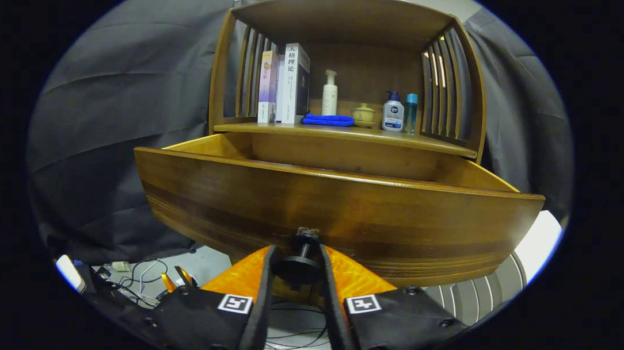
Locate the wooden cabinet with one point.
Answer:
(343, 17)

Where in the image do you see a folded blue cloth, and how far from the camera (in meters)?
[327,120], 0.469 meters

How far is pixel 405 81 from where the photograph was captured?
512 millimetres

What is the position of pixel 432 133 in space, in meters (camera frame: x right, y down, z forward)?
(0.353, -0.139, 0.457)

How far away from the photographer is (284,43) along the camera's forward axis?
53.2cm

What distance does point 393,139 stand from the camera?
0.28 meters

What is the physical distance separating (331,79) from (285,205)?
510 millimetres

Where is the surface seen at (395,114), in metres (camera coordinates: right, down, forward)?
(0.243, -0.198, 0.481)

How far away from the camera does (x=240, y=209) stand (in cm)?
15.4

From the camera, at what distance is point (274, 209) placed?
0.472 ft

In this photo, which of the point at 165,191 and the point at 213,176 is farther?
the point at 165,191

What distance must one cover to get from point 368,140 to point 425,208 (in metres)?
0.19

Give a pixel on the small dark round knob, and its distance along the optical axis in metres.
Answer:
[299, 263], 0.113 metres

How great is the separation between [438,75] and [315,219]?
539 mm

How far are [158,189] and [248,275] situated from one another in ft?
0.66

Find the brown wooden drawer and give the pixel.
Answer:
(331, 212)

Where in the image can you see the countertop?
(435, 142)

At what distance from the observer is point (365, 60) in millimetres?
521

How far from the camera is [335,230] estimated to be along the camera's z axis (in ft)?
0.45

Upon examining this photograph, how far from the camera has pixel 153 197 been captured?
0.20 metres

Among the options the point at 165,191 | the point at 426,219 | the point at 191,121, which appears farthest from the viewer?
the point at 191,121

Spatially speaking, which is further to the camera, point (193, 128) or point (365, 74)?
point (193, 128)
